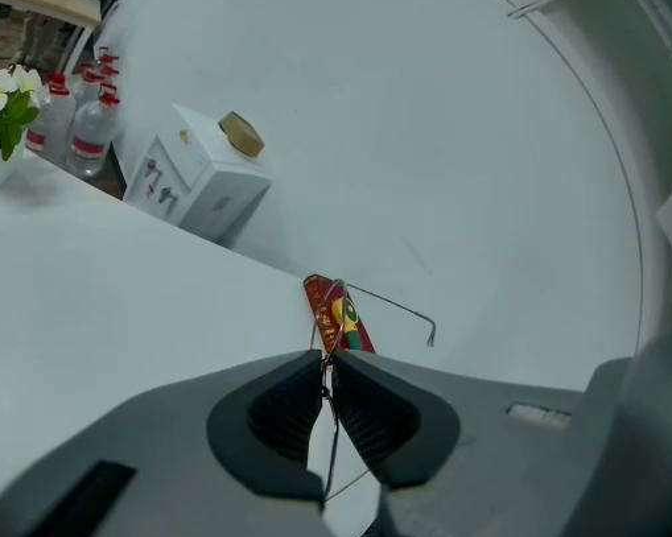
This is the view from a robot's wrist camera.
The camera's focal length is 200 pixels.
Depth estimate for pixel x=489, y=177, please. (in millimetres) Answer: Pixel x=489, y=177 sits about 549 millimetres away.
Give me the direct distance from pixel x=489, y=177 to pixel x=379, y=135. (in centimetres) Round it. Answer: Around 41 centimetres, point to point.
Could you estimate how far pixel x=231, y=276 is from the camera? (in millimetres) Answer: Pixel x=231, y=276 sits about 389 millimetres away.
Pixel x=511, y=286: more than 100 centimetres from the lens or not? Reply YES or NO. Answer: NO
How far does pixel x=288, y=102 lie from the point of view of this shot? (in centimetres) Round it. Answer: It's roughly 59 centimetres from the lens.
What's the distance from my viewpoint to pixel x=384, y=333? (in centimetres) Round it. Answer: It's 78 centimetres away.
